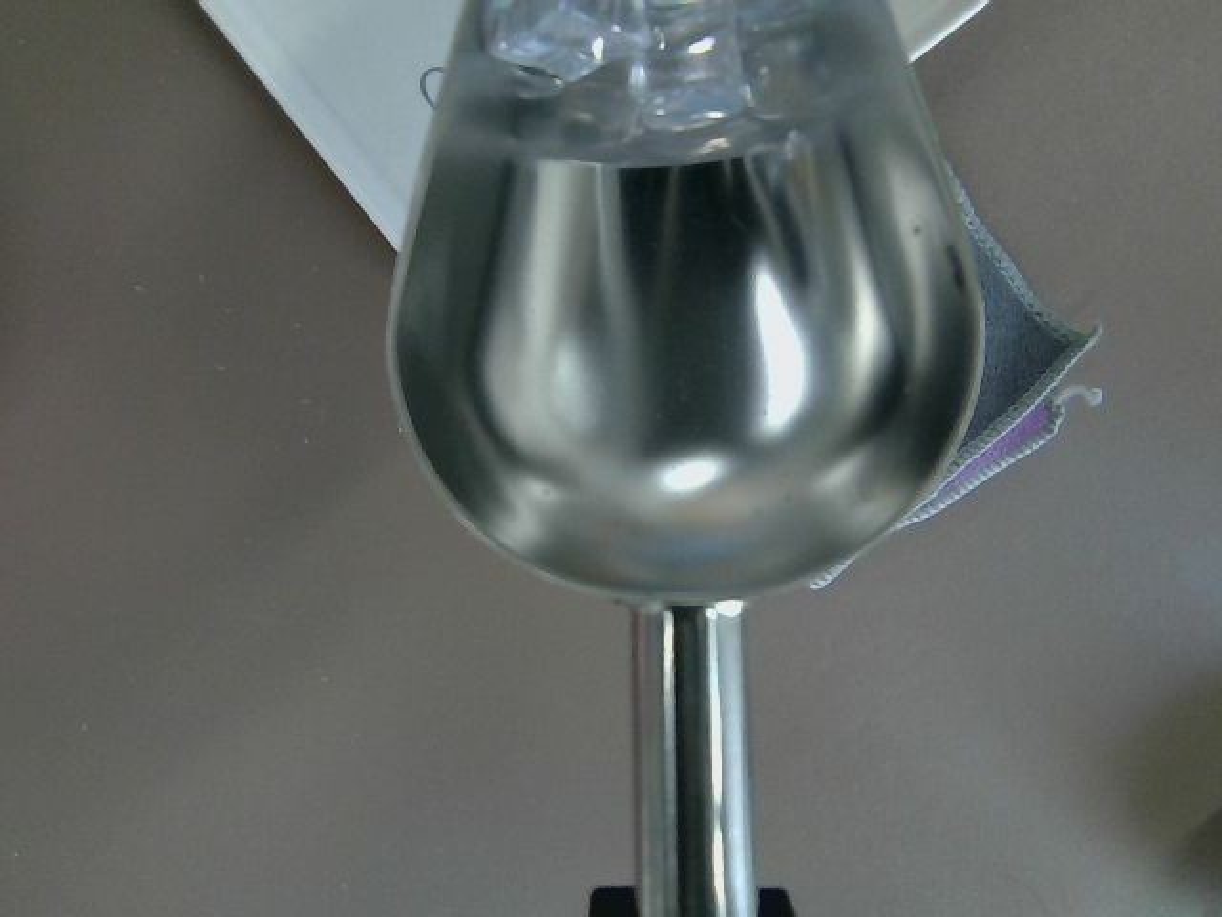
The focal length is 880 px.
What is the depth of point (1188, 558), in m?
0.337
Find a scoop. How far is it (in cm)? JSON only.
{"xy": [684, 352], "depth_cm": 12.8}
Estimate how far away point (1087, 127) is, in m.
0.296
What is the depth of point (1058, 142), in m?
0.297
